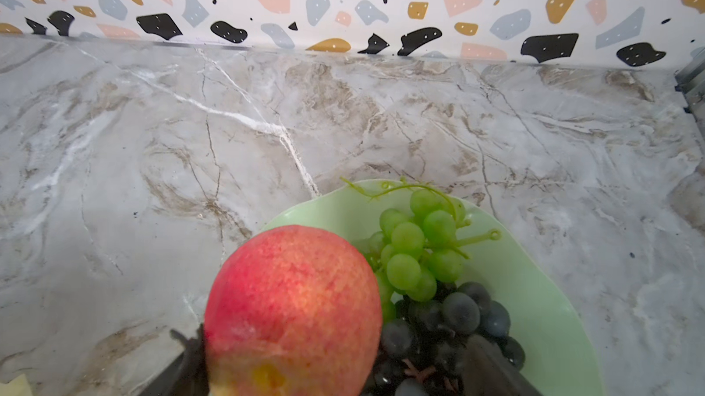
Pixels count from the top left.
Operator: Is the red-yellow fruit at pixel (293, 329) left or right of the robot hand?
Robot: left
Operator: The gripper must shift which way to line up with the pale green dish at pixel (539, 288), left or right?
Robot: right
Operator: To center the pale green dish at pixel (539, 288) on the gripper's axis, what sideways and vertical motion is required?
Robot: 0.120 metres right, then 0.043 metres down
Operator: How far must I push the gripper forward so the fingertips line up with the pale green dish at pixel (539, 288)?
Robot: 0.071 metres
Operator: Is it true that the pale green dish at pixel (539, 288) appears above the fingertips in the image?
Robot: yes
